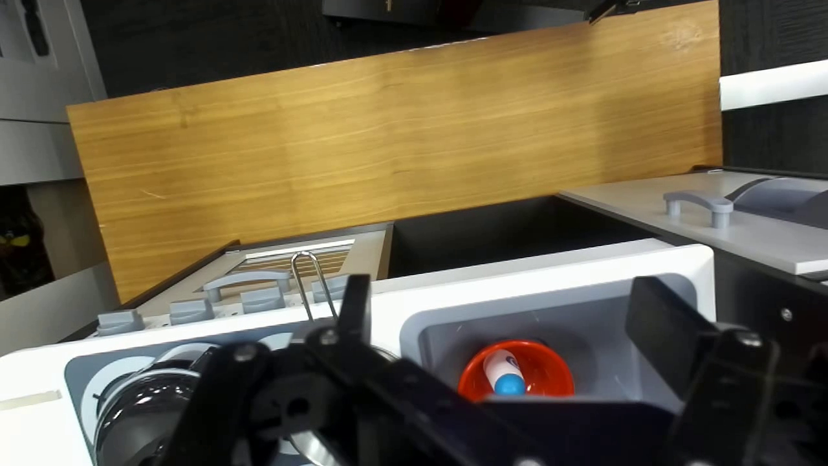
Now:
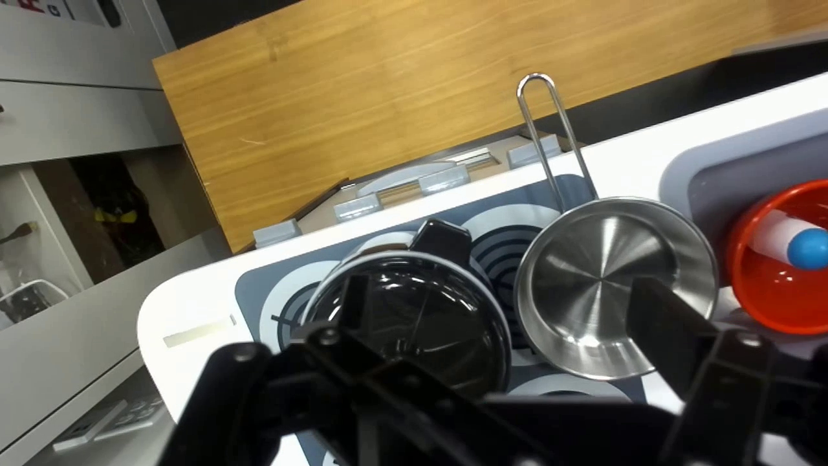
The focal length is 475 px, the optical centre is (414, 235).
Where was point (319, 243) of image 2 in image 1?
[140, 342]
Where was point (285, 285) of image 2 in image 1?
[107, 372]
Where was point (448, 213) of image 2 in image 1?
[246, 332]
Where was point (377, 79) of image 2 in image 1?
[276, 159]
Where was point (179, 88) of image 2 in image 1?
[89, 135]
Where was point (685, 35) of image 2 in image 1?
[535, 167]
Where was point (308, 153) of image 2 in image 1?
[205, 212]
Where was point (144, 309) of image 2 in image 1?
out of view
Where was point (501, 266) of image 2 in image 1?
hidden
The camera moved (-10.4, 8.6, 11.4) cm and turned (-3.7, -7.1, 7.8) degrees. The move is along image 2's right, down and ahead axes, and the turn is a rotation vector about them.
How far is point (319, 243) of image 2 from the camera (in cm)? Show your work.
Same point in image 1: (140, 342)
Lens distortion: small
With the camera's turn undone = (140, 342) rotated by (3.7, 7.1, -7.8) degrees = (230, 335)
Parallax in y = 335 - 243 = 92 px
Pixels from centre = 335 - 235 = 100 px
Depth = (focal length * move down - pixels from centre * move ahead) / parallax = (475 * 8.6 - 100 * 11.4) / 92 = (4085 - 1140) / 92 = 2945 / 92 = 32.0 cm
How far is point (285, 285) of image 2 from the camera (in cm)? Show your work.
Same point in image 1: (107, 372)
Lens distortion: small
With the camera's turn undone = (107, 372) rotated by (3.7, 7.1, -7.8) degrees = (206, 365)
Parallax in y = 365 - 285 = 80 px
Pixels from centre = 365 - 235 = 130 px
Depth = (focal length * move down - pixels from centre * move ahead) / parallax = (475 * 8.6 - 130 * 11.4) / 80 = (4085 - 1482) / 80 = 2603 / 80 = 32.5 cm
